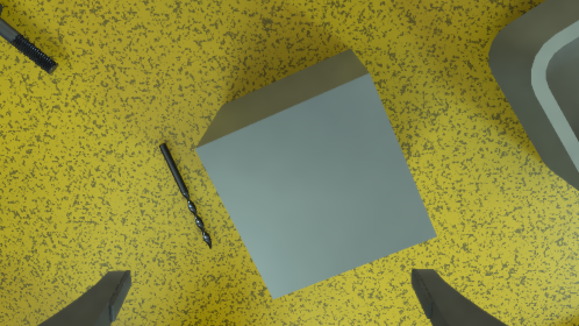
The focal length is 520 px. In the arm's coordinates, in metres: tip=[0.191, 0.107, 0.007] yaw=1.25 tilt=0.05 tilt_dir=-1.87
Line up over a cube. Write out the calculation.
Cube: pixel (314, 175)
Going straight down, the gripper lands at: (278, 203)
Gap right in the image ≈ 0.011 m
Gap up in the image ≈ 0.010 m
Image right, in the arm's axes = (cos(yaw), sin(yaw)) = (cos(1.25), sin(1.25)) = (0.315, 0.949)
Image up, in the arm's axes = (-sin(yaw), cos(yaw)) = (-0.949, 0.315)
Move = gap right × image right + gap up × image up = 0.011 × (0.315, 0.949) + 0.010 × (-0.949, 0.315) = (-0.006, 0.014) m
Goal = tip + move = (0.191, 0.107) + (-0.006, 0.014) = (0.185, 0.121) m
Length of the move = √((-0.006)² + 0.014²) = 0.015 m
Lined up to begin with (within 0.02 m)? 0.015 < 0.02, so yes
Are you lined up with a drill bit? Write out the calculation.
Drill bit: pixel (184, 191)
Going straight down, the gripper lands at: (278, 203)
Gap right in the image ≈ -0.045 m
Gap up in the image ≈ -0.020 m (measured in the arm's xy plane; from this camera angle, the point appears above the landing spot)
Image right, in the arm's axes = (cos(yaw), sin(yaw)) = (cos(1.25), sin(1.25)) = (0.315, 0.949)
Image up, in the arm's axes = (-sin(yaw), cos(yaw)) = (-0.949, 0.315)
Move = gap right × image right + gap up × image up = -0.045 × (0.315, 0.949) + (-0.020) × (-0.949, 0.315) = (0.005, -0.049) m
Goal = tip + move = (0.191, 0.107) + (0.005, -0.049) = (0.196, 0.058) m
Length of the move = √(0.005² + (-0.049)²) = 0.049 m
Lined up (within 0.02 m)? 0.049 ≥ 0.02, so no
